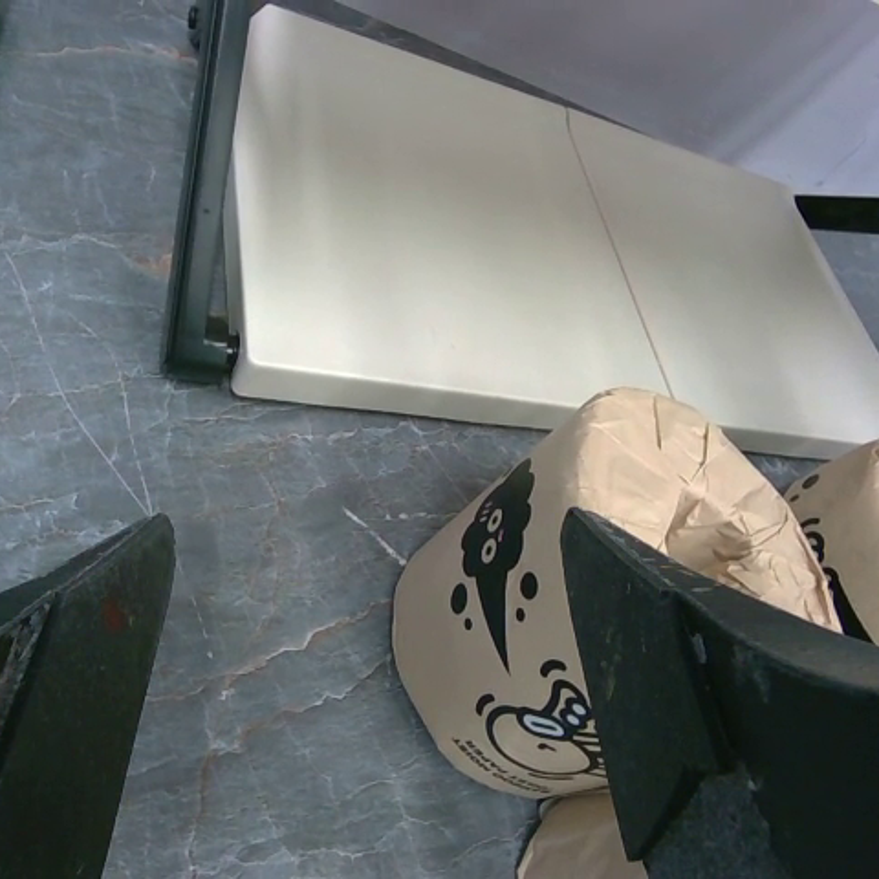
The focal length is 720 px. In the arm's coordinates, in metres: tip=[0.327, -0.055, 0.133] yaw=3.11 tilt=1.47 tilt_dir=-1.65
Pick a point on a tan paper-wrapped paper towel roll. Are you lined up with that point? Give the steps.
Tan paper-wrapped paper towel roll: at (484, 641)
Spot straight below the gripper: (229, 680)
Gap right in the picture ≈ 0.064 m
Gap up in the picture ≈ 0.003 m
Picture right, in the arm's axes = (cos(yaw), sin(yaw)) = (cos(3.11), sin(3.11)) = (-1.000, 0.032)
Picture up, in the arm's axes = (-sin(yaw), cos(yaw)) = (-0.032, -1.000)
Move = gap right × picture right + gap up × picture up = 0.064 × (-1.000, 0.032) + 0.003 × (-0.032, -1.000) = (-0.064, -0.001) m
Target = tip + move = (0.327, -0.055) + (-0.064, -0.001) = (0.263, -0.056) m
Distance to move = √((-0.064)² + (-0.001)²) = 0.064 m
Lined up (within 0.02 m)? 0.064 ≥ 0.02, so no
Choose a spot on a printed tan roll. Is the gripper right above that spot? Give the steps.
Printed tan roll: at (574, 843)
Spot straight below the gripper: (229, 680)
Gap right in the picture ≈ 0.116 m
Gap up in the picture ≈ -0.047 m
Picture right, in the arm's axes = (cos(yaw), sin(yaw)) = (cos(3.11), sin(3.11)) = (-1.000, 0.032)
Picture up, in the arm's axes = (-sin(yaw), cos(yaw)) = (-0.032, -1.000)
Move = gap right × picture right + gap up × picture up = 0.116 × (-1.000, 0.032) + (-0.047) × (-0.032, -1.000) = (-0.114, 0.051) m
Target = tip + move = (0.327, -0.055) + (-0.114, 0.051) = (0.213, -0.004) m
Distance to move = √((-0.114)² + 0.051²) = 0.125 m
Lined up (within 0.02 m)? 0.125 ≥ 0.02, so no
